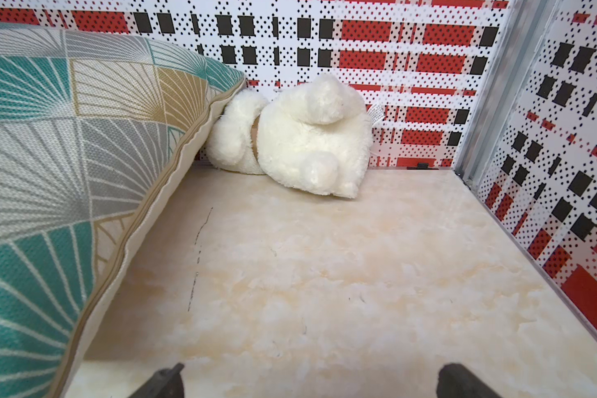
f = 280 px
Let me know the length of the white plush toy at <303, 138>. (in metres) Best guess, 0.199 metres.
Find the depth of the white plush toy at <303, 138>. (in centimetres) Estimated at 33.5 centimetres.
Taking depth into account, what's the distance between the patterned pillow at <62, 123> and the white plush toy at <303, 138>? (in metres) My estimate is 0.225 metres.
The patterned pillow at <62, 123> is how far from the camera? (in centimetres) I'd say 17.3 centimetres.
